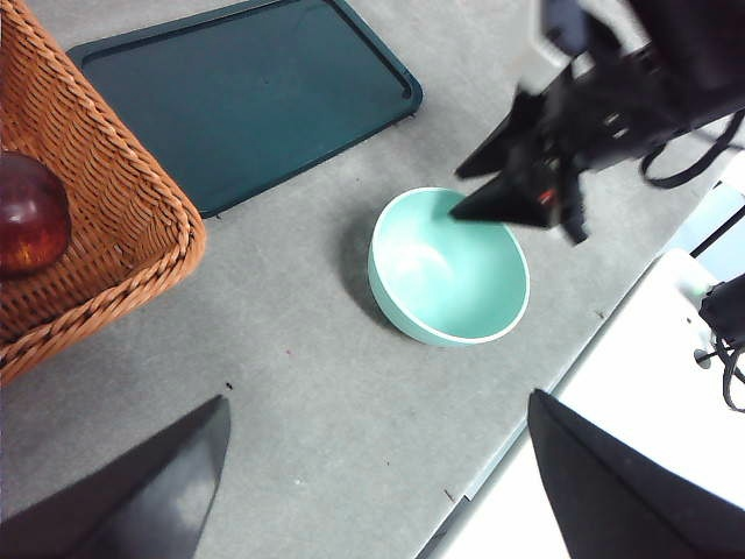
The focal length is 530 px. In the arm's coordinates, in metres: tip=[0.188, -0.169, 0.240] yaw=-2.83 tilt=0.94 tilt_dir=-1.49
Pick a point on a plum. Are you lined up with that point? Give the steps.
Plum: pixel (30, 212)
Spot straight below the gripper: (269, 525)
Gap right in the picture ≈ -0.145 m
Gap up in the picture ≈ 0.132 m
Picture right, in the arm's axes = (cos(yaw), sin(yaw)) = (cos(-2.83), sin(-2.83)) = (-0.952, -0.307)
Picture up, in the arm's axes = (-sin(yaw), cos(yaw)) = (0.307, -0.952)
Move = gap right · picture right + gap up · picture up = -0.145 · (-0.952, -0.307) + 0.132 · (0.307, -0.952) = (0.179, -0.081) m
Target = tip + move = (0.188, -0.169) + (0.179, -0.081) = (0.367, -0.250) m
Distance to move = √(0.179² + (-0.081)²) = 0.196 m
Lined up (within 0.02 m)? 0.196 ≥ 0.02, so no
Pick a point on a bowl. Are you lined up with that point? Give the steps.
Bowl: pixel (448, 268)
Spot straight below the gripper: (269, 525)
Gap right in the picture ≈ 0.123 m
Gap up in the picture ≈ 0.194 m
Picture right, in the arm's axes = (cos(yaw), sin(yaw)) = (cos(-2.83), sin(-2.83)) = (-0.952, -0.307)
Picture up, in the arm's axes = (-sin(yaw), cos(yaw)) = (0.307, -0.952)
Move = gap right · picture right + gap up · picture up = 0.123 · (-0.952, -0.307) + 0.194 · (0.307, -0.952) = (-0.058, -0.222) m
Target = tip + move = (0.188, -0.169) + (-0.058, -0.222) = (0.130, -0.391) m
Distance to move = √((-0.058)² + (-0.222)²) = 0.229 m
Lined up (within 0.02 m)? 0.229 ≥ 0.02, so no
